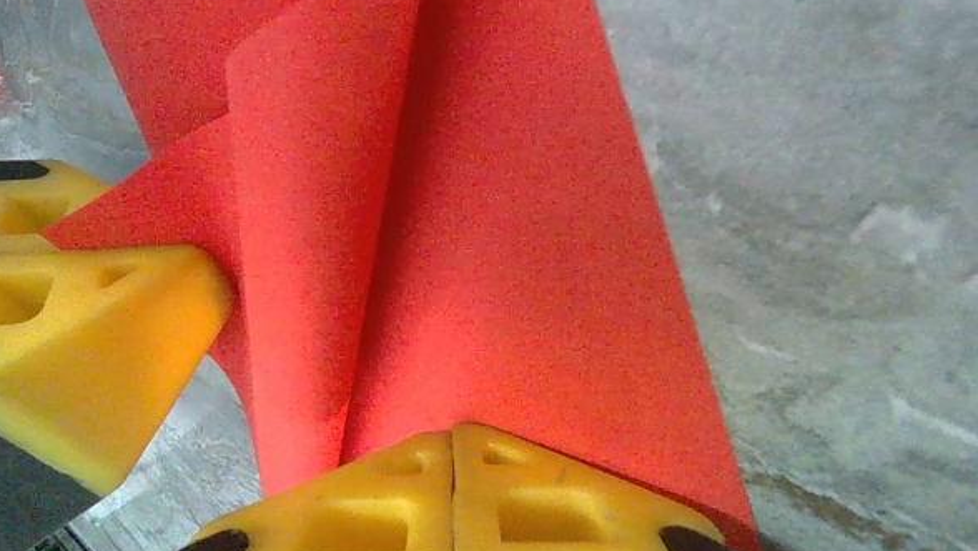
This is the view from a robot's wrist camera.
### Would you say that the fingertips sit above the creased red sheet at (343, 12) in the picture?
No.

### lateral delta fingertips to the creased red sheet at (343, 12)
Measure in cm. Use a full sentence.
In the left-right direction, the creased red sheet is displaced from the claw by 1.2 cm to the left.

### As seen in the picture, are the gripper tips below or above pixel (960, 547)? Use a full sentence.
The gripper tips appear above pixel (960, 547) in the picture.

